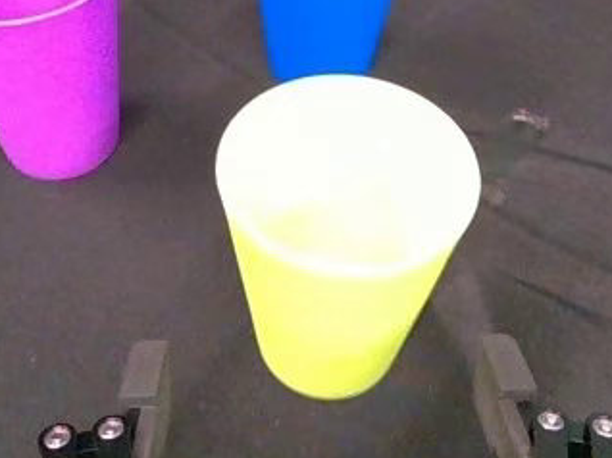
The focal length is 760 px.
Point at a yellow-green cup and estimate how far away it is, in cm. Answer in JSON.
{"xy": [347, 176], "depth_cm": 21.9}
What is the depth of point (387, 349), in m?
0.206
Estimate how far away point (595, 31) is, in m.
0.357
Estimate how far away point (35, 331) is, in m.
0.241
